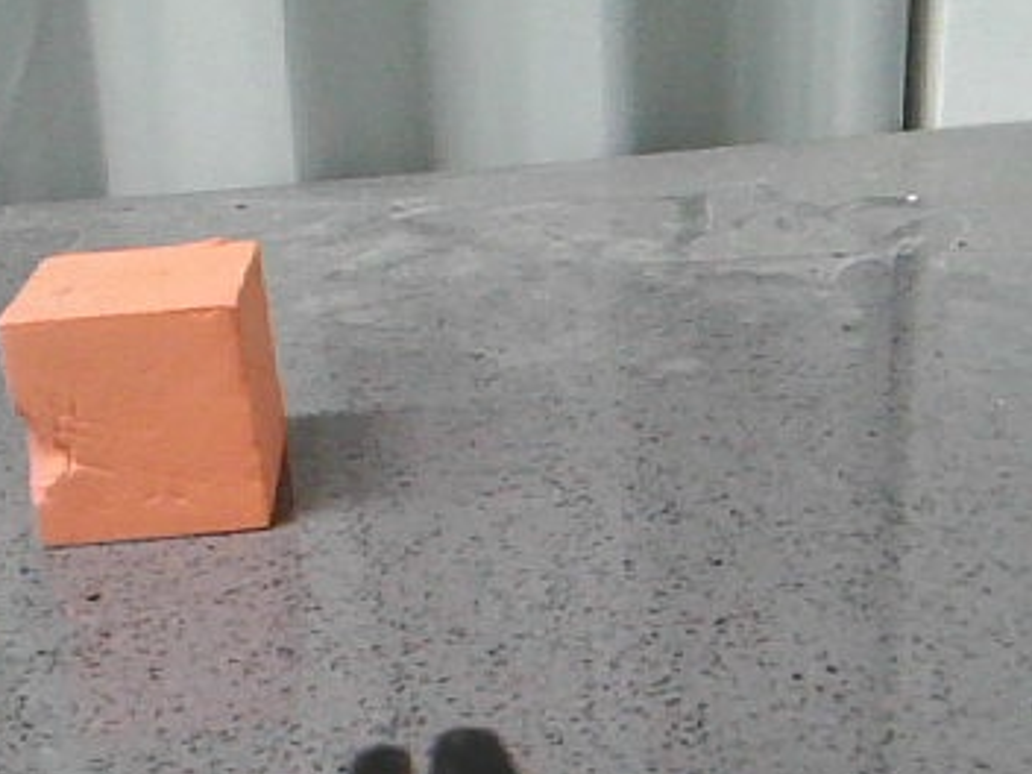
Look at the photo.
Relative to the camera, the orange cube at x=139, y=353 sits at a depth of 0.352 m.
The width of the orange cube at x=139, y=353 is 0.067 m.
